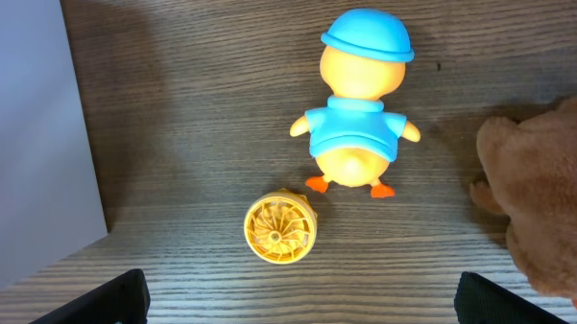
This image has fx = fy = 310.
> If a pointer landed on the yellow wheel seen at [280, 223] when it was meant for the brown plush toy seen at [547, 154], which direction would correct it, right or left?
Right.
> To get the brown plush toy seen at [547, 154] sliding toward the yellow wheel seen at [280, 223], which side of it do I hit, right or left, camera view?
Right.
